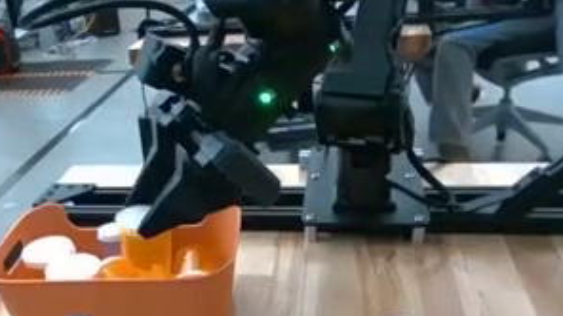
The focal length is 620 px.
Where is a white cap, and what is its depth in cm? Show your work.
Location: (44, 248)
Edge pixels: (23, 262), (68, 239)
Span in the image = √((68 - 23)² + (262 - 239)²) = 51 px
Physical span ≈ 4.3 cm
Depth = focal length × physical span / span in the image = 620 × 4.3 / 51 = 52.3 cm
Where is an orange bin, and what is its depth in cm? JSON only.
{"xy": [155, 313], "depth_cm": 47.0}
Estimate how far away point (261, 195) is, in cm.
45.5
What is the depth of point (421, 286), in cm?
54.2
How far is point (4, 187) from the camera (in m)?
3.012
